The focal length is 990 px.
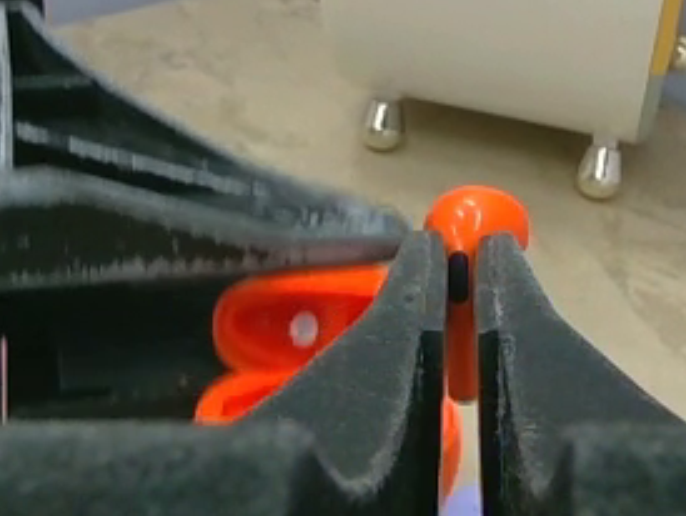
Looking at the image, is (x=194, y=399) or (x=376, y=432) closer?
(x=376, y=432)

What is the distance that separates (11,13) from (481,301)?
17.6 cm

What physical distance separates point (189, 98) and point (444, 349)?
519 mm

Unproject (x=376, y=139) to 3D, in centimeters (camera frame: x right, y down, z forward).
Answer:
(1.9, -6.7, 54.9)

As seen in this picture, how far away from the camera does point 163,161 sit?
21.6cm

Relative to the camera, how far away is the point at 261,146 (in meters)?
0.559

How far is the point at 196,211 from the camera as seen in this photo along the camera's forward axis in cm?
18.6

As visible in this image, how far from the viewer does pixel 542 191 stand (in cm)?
53.2

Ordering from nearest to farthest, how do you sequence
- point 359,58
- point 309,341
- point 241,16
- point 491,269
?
point 491,269 < point 309,341 < point 359,58 < point 241,16

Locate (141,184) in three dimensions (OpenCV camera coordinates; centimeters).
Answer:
(-4.0, -1.5, 20.3)

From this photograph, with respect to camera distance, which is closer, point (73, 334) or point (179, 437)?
point (179, 437)

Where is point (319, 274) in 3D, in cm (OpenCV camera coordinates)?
(-0.4, 0.3, 19.6)

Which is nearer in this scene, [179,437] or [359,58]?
[179,437]

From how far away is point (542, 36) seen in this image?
45.1 centimetres

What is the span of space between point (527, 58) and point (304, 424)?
16.16 inches

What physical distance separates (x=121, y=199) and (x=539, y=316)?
9.5 centimetres

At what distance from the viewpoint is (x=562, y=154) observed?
56.2cm

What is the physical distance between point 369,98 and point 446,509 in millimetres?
465

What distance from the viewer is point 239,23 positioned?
0.677 metres

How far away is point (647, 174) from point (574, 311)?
0.134m

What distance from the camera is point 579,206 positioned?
523 mm

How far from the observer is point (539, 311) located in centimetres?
10.8

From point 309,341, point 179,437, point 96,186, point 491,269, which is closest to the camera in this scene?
point 179,437
